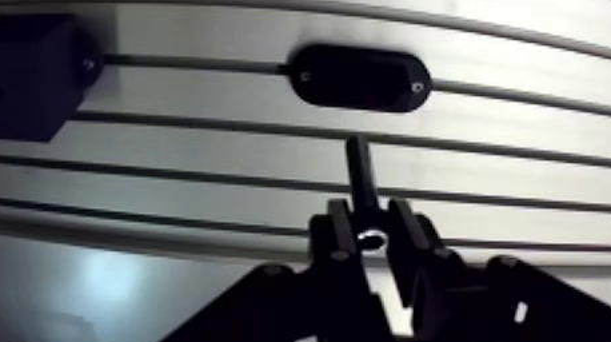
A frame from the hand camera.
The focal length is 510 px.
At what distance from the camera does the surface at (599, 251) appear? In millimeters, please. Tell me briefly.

Along the camera's viewing axis, the surface at (599, 251) is 473 mm out.

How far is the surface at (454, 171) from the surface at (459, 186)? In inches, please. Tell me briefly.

The distance of the surface at (454, 171) from the surface at (459, 186) is about 0.6 in.

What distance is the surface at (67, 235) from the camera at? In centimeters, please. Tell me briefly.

The depth of the surface at (67, 235) is 45.0 cm.

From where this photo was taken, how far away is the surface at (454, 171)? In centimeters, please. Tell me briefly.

The surface at (454, 171) sits 41.9 cm from the camera.

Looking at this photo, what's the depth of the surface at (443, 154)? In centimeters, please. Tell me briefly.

The surface at (443, 154) lies at roughly 41.0 cm from the camera.

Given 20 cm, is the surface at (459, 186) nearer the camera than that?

no

